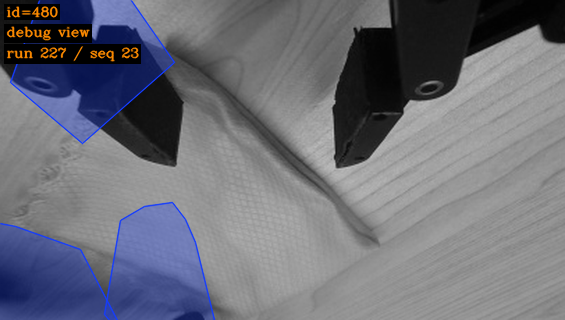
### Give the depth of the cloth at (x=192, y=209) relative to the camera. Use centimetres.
14 centimetres

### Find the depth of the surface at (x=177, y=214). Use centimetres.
14 centimetres

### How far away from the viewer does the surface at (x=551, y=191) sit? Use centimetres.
13 centimetres

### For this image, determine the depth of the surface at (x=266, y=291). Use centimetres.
16 centimetres

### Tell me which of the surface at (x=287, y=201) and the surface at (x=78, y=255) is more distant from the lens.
the surface at (x=78, y=255)

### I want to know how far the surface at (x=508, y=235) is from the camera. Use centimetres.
15 centimetres

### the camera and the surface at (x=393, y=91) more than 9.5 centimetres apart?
no

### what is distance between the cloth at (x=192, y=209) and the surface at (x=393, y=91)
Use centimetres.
11 centimetres

